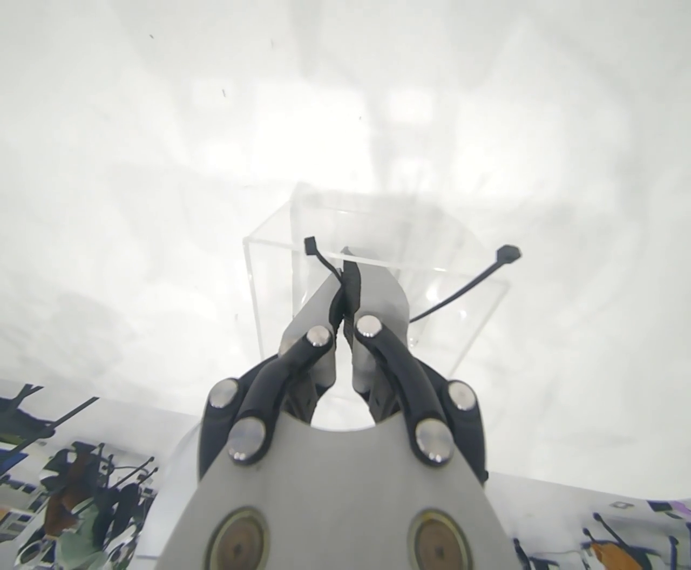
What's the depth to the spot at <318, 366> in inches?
3.3 inches.
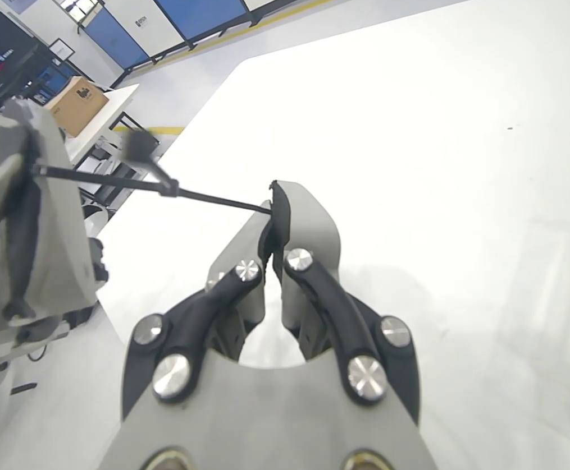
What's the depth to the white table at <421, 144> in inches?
9.6 inches.
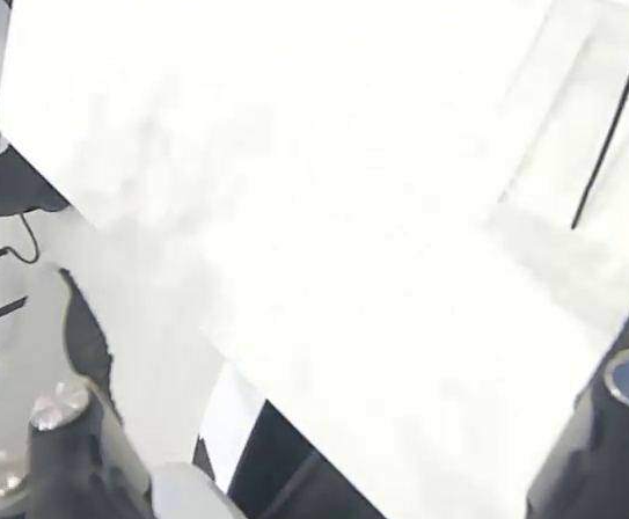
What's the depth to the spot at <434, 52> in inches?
10.2 inches.
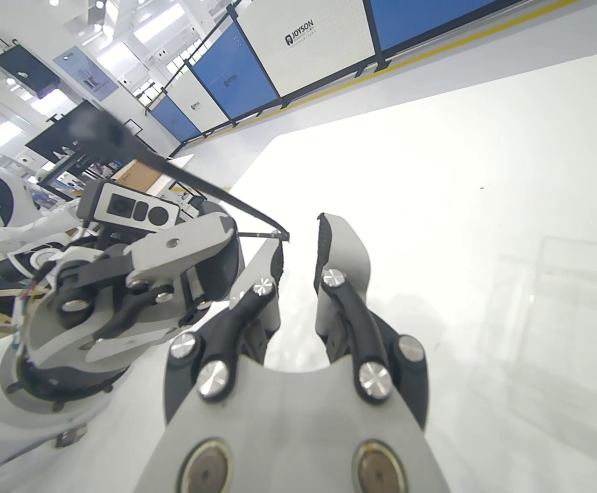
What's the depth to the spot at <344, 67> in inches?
83.0 inches.
